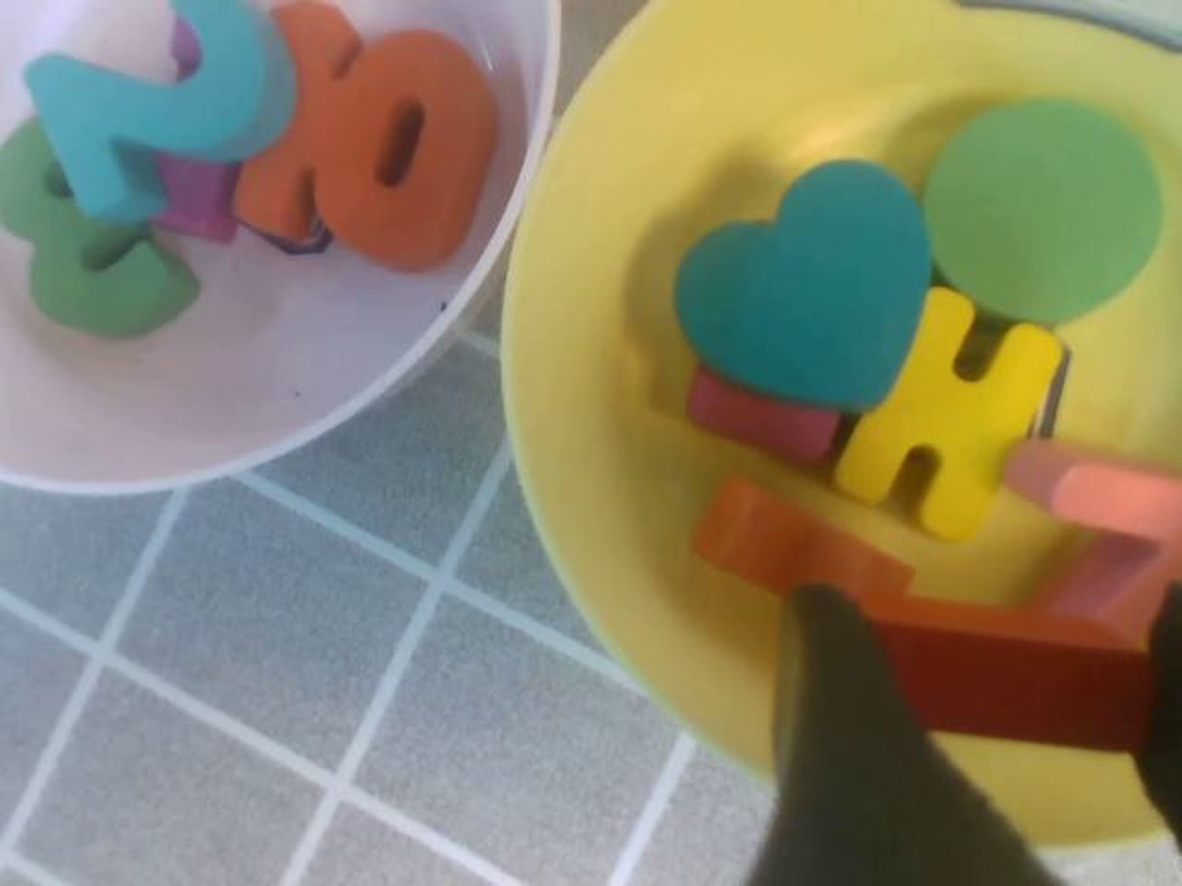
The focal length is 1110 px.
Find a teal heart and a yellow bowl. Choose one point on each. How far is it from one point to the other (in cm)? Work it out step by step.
Teal heart: at (798, 305), depth ≈ 15.9 cm
Yellow bowl: at (715, 100), depth ≈ 16.3 cm
Gap across the image ≈ 3.2 cm
Depth gap = 16.3 − 15.9 = 0.4 cm
Straight-line distance = √(gap across the image² + depth gap²) = √(3.2² + 0.4²) = 3.2 cm
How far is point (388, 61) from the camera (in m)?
0.181
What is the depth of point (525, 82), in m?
0.184
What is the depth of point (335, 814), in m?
0.189
